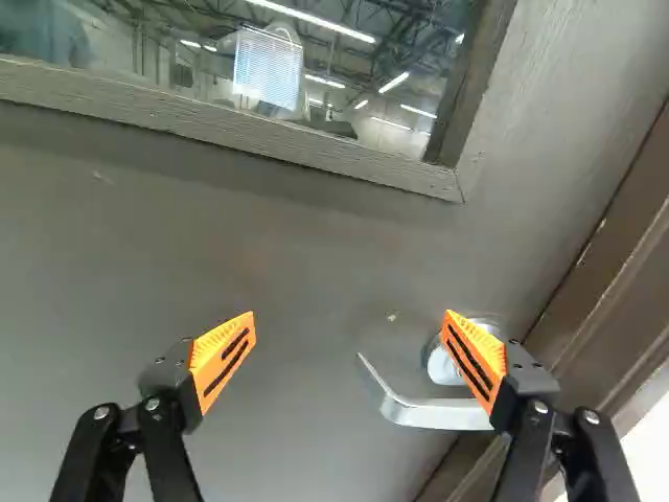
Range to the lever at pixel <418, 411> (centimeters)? Depth: 18 centimeters.
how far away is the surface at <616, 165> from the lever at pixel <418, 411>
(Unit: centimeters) They're about 25 centimeters apart.
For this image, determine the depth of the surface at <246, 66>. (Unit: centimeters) About 15 centimeters from the camera.
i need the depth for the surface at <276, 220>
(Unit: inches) Looks like 7 inches.
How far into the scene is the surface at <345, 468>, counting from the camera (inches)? 13 inches from the camera.
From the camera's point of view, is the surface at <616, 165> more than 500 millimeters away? no
